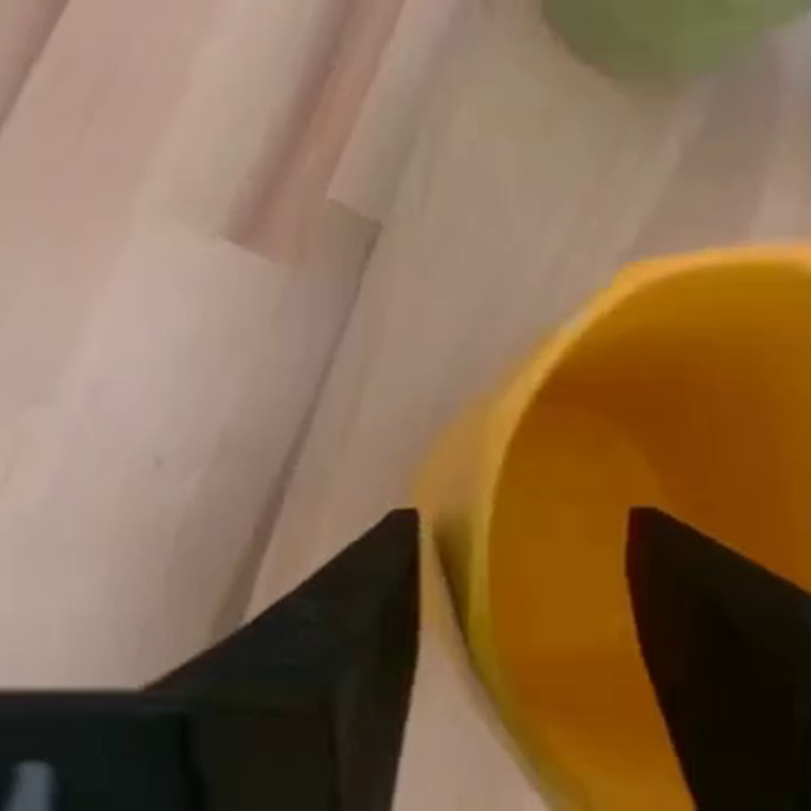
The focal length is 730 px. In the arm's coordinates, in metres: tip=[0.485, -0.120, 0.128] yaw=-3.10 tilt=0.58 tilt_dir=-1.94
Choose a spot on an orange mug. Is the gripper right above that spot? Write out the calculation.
Orange mug: at (764, 519)
Going straight down, the gripper lands at: (392, 532)
Error right in the image ≈ 0.062 m
Error up in the image ≈ 0.002 m
Image right, in the arm's axes = (cos(yaw), sin(yaw)) = (cos(-3.10), sin(-3.10)) = (-0.999, -0.042)
Image up, in the arm's axes = (-sin(yaw), cos(yaw)) = (0.042, -0.999)
Move = error right * image right + error up * image up = 0.062 * (-0.999, -0.042) + 0.002 * (0.042, -0.999) = (-0.062, -0.005) m
Target = tip + move = (0.485, -0.120) + (-0.062, -0.005) = (0.423, -0.125) m
Distance to move = sqrt((-0.062)^2 + (-0.005)^2) = 0.062 m
Lined up (within 0.02 m)? 0.062 >= 0.02, so no
